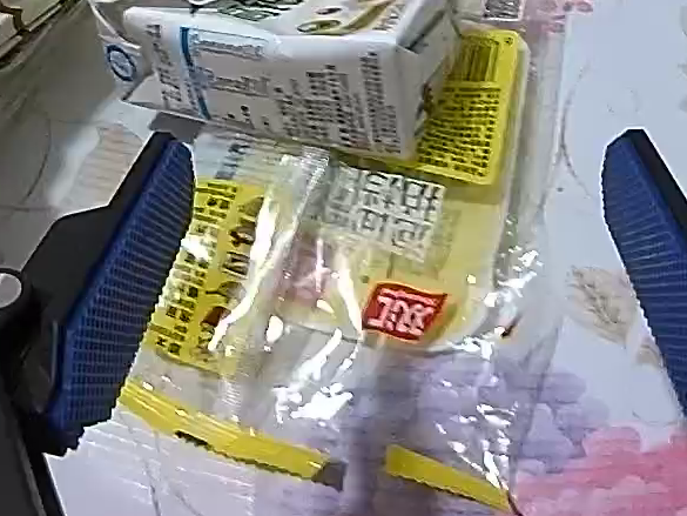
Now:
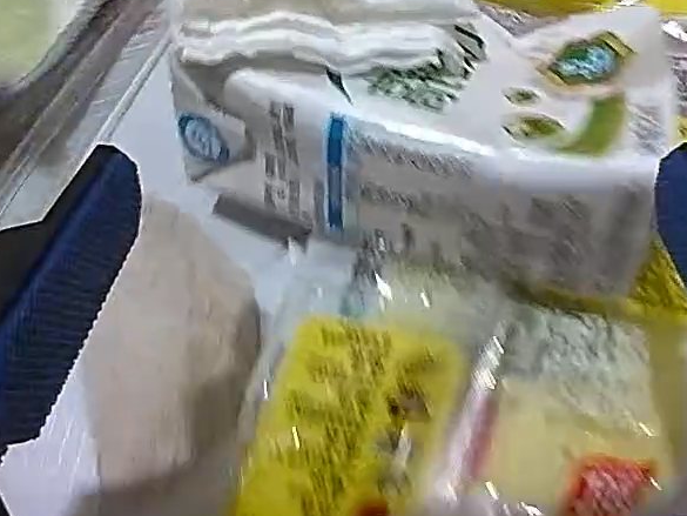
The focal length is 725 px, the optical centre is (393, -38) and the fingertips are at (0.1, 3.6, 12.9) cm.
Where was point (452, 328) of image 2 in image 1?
[282, 182]
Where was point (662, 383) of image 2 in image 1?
[459, 232]
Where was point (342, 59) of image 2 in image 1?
out of view
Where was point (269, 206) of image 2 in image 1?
[170, 107]
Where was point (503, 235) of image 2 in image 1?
[301, 105]
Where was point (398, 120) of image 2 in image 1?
[229, 28]
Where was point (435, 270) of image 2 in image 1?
[275, 142]
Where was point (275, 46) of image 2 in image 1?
out of view
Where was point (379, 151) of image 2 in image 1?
[210, 47]
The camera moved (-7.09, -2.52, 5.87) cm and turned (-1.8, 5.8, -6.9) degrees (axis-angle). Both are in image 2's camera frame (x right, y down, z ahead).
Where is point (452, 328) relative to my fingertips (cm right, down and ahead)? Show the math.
Match in image 1: (282, 182)
Lens distortion: significant, but it mostly cancels in the depth
Without the rotation = (282, 182) rotated by (1.8, -5.8, 6.9) degrees = (182, 143)
Disparity in x = 182 - 452 = -270 px
Pixels from centre = 182 - 393 = -211 px
Depth = (focal length * move right - pixels from centre * move ahead) / disparity = (725 * (-7.09) - (-211) * 5.87) / (-270) = (-5140.25 - (-1238.57)) / (-270) = -3901.68 / (-270) = 14.5 cm
Right of the camera ≈ 1.3 cm
Down from the camera ≈ 8.1 cm
Offset = (right, down, depth) - fingertips = (1.3, 8.1, 14.5) - (0.1, 3.6, 12.9) = (1.2, 4.5, 1.6) cm
Would closing now pinch that exact spot? no
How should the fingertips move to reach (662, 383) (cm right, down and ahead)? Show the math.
Match in image 1: (459, 232)
Lens distortion: too large to triangulate
Estimated depth ≈ 13.4 cm
Right of the camera ≈ 6.0 cm
Down from the camera ≈ 9.4 cm
Offset = (right, down, depth) - fingertips = (6.0, 9.4, 13.4) - (0.1, 3.6, 12.9) = (5.9, 5.8, 0.5) cm
Would closing now pinch that exact spot? no
